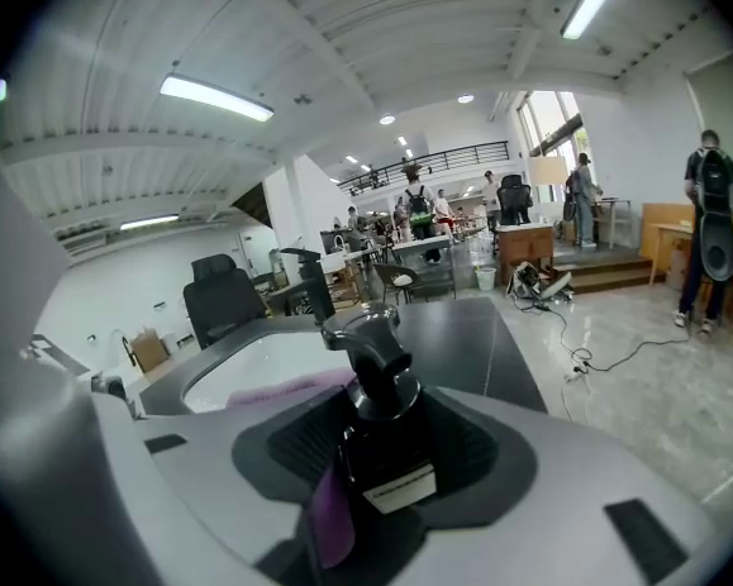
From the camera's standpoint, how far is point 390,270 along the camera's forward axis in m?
2.029

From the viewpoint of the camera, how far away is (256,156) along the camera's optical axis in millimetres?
2563

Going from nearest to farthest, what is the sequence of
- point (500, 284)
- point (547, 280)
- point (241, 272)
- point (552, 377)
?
point (552, 377), point (241, 272), point (547, 280), point (500, 284)

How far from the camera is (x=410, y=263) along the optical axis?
2699 mm

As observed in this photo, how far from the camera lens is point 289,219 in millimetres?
3749

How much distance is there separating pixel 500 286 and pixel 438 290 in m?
0.821

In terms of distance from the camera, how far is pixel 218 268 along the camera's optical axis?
4.104ft

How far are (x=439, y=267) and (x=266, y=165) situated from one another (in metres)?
3.471

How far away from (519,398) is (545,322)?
69.80 inches

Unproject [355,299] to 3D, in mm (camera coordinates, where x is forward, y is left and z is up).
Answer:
(2629, 158, -87)

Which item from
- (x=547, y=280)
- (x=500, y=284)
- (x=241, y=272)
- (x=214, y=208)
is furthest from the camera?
(x=214, y=208)

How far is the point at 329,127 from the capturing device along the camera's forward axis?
92.13 inches

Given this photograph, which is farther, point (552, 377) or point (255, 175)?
point (255, 175)

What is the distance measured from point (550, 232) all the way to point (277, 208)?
4.428 meters

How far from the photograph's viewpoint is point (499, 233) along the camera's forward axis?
1.906 m

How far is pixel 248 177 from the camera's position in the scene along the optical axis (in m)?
3.132

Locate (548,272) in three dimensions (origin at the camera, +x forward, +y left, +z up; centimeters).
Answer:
(168.8, -214.4, 25.0)

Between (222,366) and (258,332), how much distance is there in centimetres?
16.2

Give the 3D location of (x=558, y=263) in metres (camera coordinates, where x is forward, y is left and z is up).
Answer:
(1.796, -2.513, 0.398)

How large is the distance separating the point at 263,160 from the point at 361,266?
2.505 metres

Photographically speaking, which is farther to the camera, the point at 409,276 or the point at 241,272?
the point at 409,276

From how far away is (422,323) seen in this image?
14.02 inches
